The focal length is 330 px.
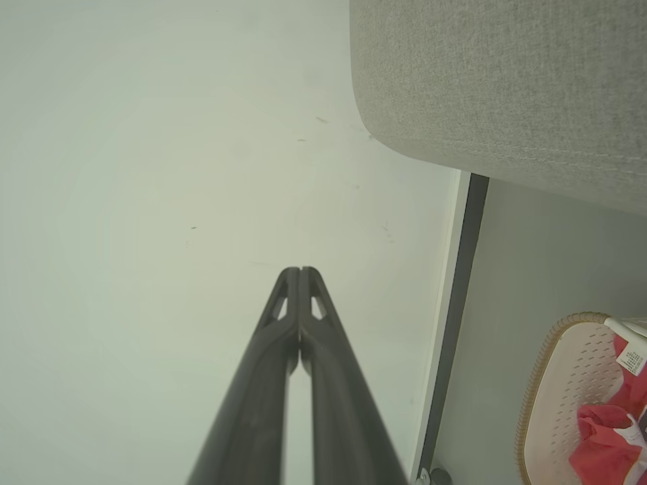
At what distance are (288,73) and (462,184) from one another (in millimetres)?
387

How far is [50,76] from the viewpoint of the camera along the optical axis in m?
0.496

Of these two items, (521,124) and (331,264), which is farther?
(331,264)

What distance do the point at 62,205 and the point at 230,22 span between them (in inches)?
17.01

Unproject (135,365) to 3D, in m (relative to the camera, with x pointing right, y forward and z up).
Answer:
(-0.434, 0.704, -0.283)

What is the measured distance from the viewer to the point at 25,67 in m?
0.484

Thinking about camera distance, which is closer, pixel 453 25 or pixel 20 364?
pixel 453 25

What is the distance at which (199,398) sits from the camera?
76.3 centimetres

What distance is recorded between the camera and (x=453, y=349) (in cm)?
81.0

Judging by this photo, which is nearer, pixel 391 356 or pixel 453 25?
pixel 453 25

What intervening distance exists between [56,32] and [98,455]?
97.0cm

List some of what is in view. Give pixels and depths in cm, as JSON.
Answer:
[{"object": "basket", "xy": [556, 378], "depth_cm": 39.5}]

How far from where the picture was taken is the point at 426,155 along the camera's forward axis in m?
0.337

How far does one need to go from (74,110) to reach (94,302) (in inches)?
14.46

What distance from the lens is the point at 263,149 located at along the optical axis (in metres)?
0.590

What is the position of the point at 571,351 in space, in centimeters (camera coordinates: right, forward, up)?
(29.7, 37.6, -13.0)

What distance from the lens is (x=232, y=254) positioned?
65.1 cm

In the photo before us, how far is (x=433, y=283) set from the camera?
29.14 inches
